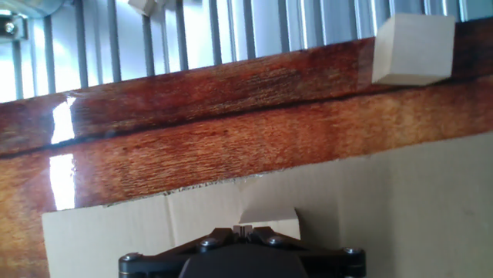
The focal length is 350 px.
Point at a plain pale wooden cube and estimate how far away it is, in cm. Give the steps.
Pixel: (413, 56)
Opposite edges: (374, 47), (452, 52)
Span in pixels = √((452 − 374)² + (52 − 47)²) = 78 px
Actual span ≈ 7.6 cm
Depth = focal length × actual span ÷ span in pixels = 350 × 7.6 ÷ 78 = 34.1 cm
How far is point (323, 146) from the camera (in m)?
0.40
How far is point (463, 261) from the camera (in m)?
0.38
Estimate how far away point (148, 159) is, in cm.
40.7
